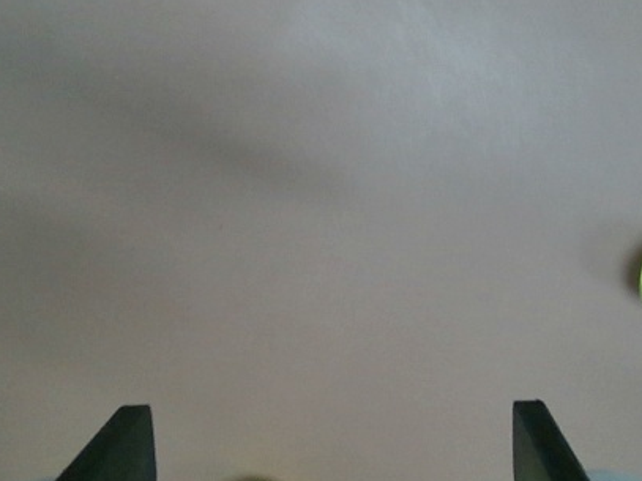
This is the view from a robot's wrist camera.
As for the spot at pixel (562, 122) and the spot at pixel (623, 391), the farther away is the spot at pixel (623, 391).
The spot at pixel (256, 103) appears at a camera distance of 51.0 cm.
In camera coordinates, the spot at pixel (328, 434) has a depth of 60.6 cm.
